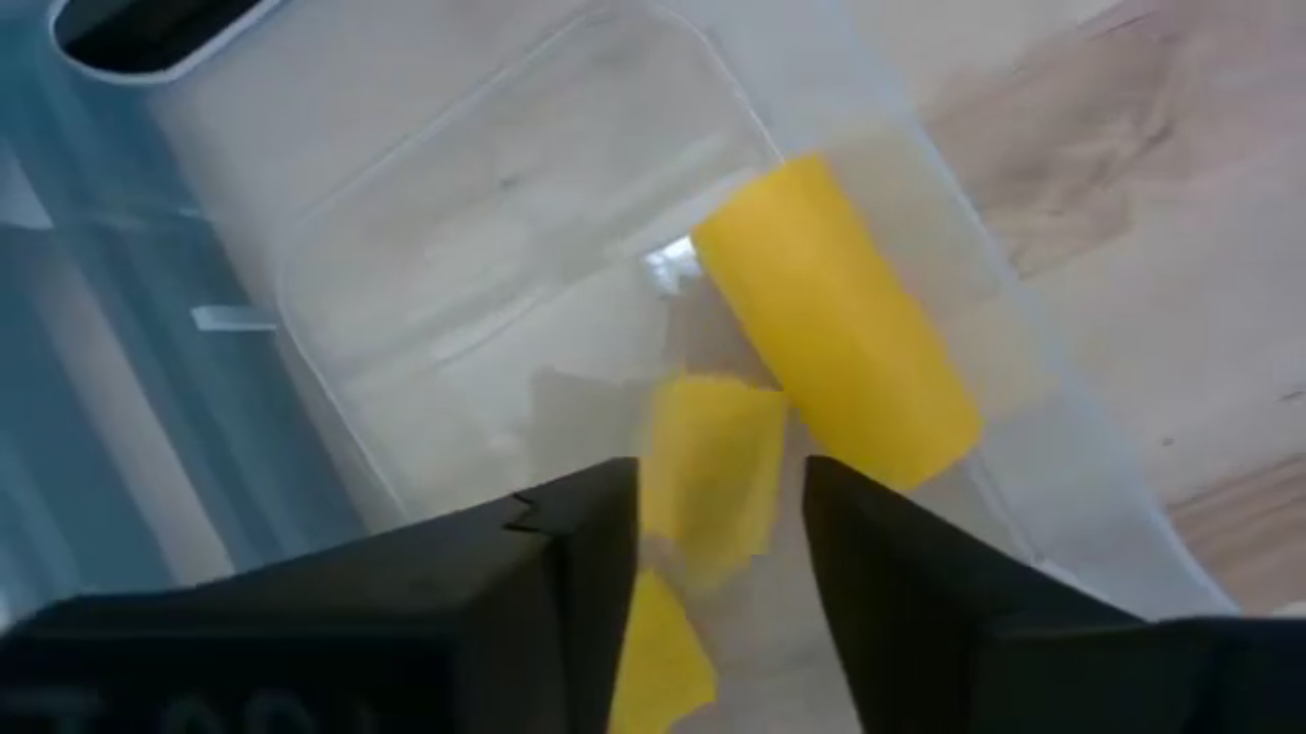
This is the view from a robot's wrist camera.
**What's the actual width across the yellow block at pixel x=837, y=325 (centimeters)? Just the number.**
2.7

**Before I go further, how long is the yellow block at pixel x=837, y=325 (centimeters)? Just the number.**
6.0

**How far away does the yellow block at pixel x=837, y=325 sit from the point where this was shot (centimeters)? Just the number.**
11.8

